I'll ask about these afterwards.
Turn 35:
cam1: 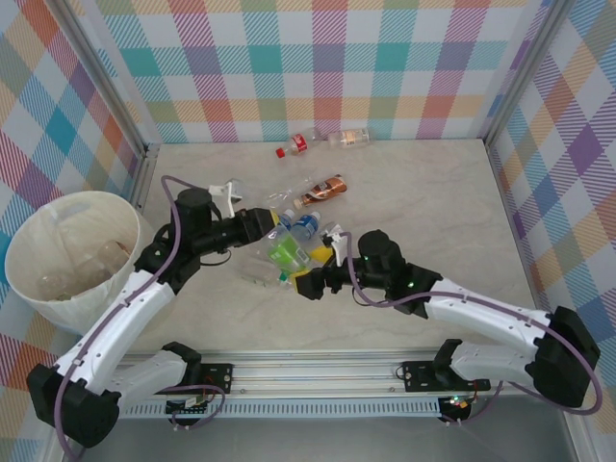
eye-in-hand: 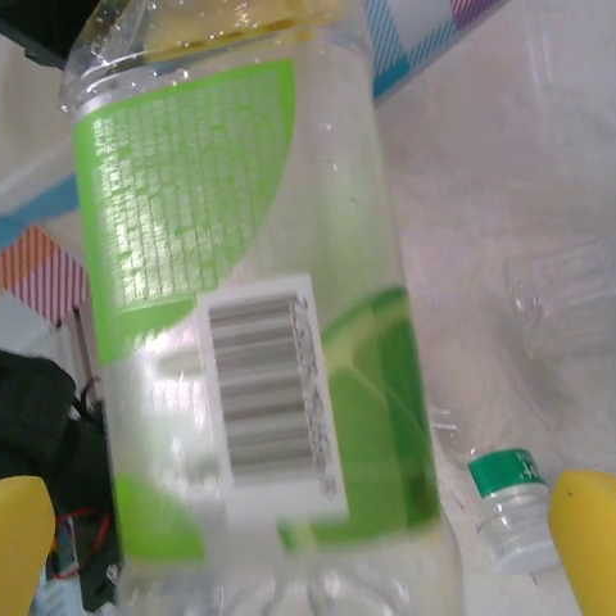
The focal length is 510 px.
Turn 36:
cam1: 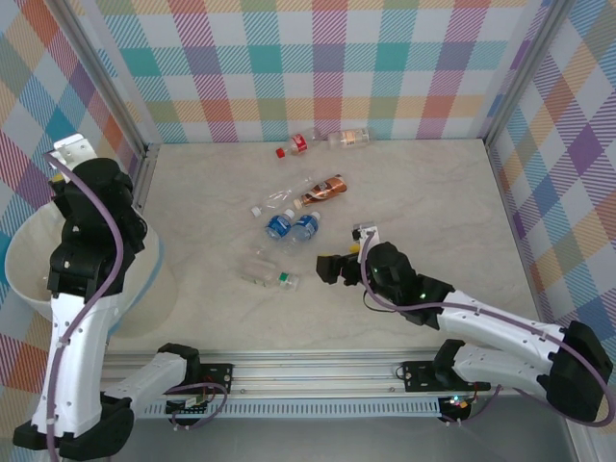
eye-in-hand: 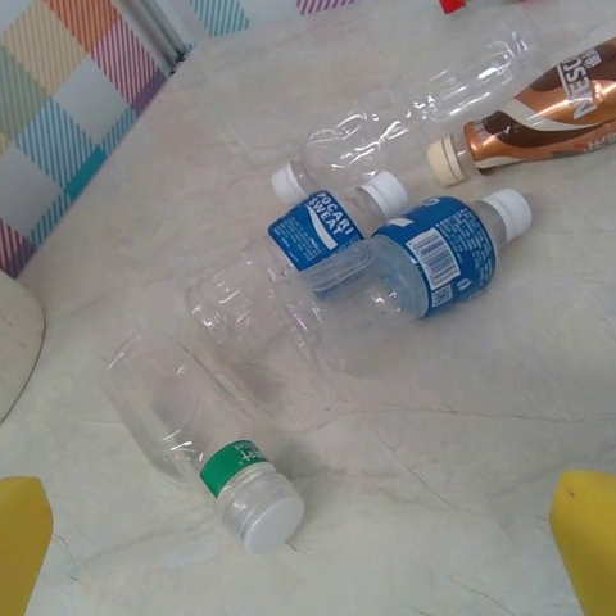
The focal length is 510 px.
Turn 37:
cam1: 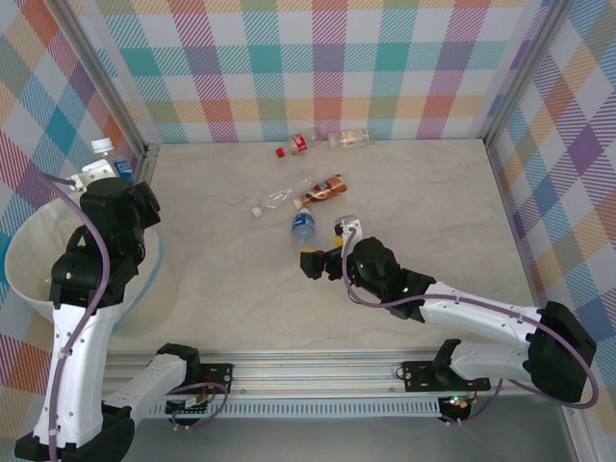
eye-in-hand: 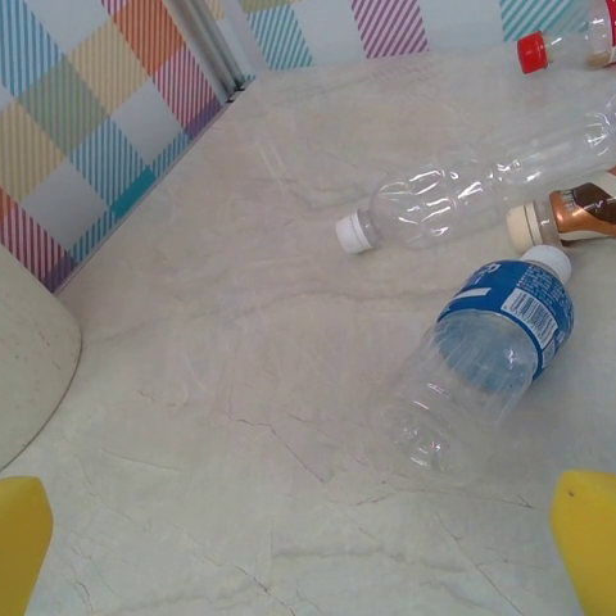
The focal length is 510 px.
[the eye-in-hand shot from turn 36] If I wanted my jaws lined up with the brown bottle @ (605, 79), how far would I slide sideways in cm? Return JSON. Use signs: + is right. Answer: {"right_cm": 17.4}
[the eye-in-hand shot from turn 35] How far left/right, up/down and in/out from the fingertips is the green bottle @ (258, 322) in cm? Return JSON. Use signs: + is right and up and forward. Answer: {"right_cm": -0.6, "up_cm": 3.9, "forward_cm": -0.4}
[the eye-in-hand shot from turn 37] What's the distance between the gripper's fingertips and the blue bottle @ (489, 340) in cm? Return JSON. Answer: {"result_cm": 18.4}
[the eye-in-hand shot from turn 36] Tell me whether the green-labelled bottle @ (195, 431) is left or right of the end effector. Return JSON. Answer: {"result": "left"}
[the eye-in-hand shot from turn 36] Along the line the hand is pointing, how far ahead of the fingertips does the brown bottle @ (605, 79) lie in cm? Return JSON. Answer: {"result_cm": 24.2}
